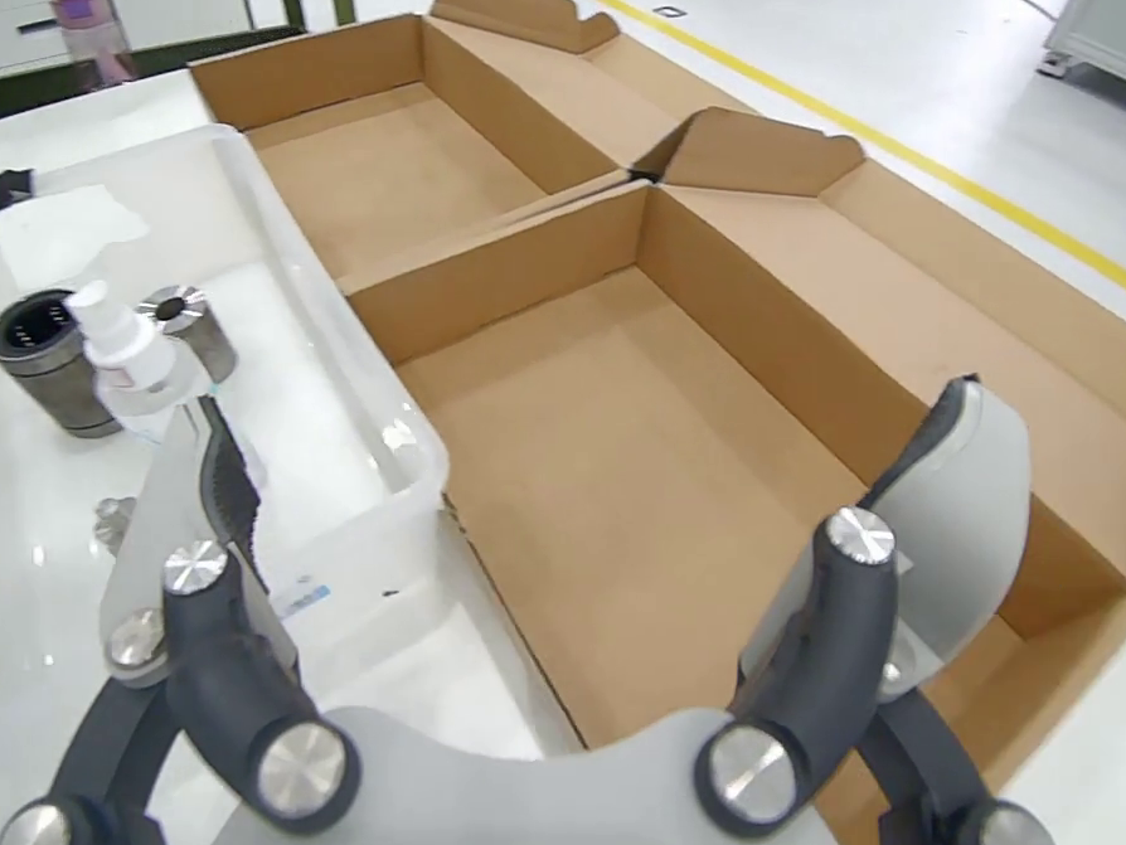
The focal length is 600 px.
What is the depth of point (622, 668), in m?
0.263
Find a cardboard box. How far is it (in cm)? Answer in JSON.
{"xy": [651, 380], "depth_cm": 36.8}
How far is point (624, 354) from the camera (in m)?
0.381
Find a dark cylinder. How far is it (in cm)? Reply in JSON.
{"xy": [29, 357], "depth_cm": 28.3}
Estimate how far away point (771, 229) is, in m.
0.392
